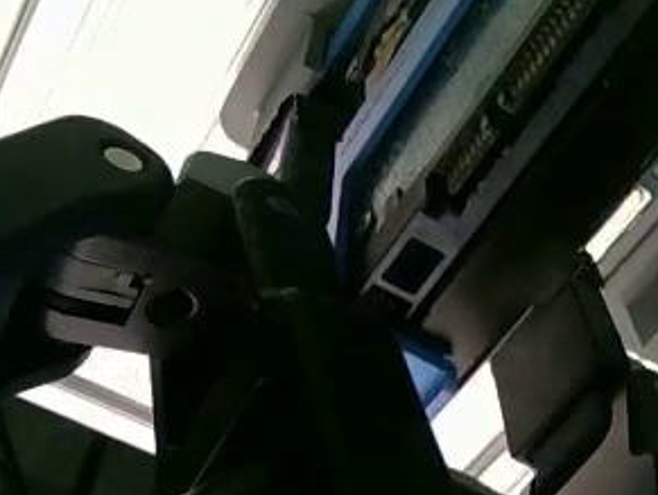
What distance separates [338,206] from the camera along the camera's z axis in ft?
0.460

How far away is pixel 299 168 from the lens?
0.431 feet

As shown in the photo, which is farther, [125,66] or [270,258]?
[125,66]

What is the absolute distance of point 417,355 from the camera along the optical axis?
12.2 cm

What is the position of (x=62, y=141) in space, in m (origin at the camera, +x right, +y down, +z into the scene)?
(-0.030, -0.012, 0.102)

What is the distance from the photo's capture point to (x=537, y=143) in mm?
111

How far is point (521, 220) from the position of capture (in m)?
0.117

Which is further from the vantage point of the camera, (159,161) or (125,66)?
(125,66)

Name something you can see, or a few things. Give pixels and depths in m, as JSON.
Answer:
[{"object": "disk", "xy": [552, 23], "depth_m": 0.107}]

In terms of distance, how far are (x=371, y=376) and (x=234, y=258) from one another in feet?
0.091

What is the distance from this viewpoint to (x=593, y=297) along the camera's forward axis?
0.132 meters

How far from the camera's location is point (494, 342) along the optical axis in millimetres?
125

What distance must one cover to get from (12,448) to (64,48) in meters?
1.289

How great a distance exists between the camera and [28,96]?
0.282 meters

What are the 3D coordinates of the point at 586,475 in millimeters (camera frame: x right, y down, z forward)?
(32, 29, 110)

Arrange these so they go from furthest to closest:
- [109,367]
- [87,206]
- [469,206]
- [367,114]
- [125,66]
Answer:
1. [109,367]
2. [125,66]
3. [367,114]
4. [469,206]
5. [87,206]
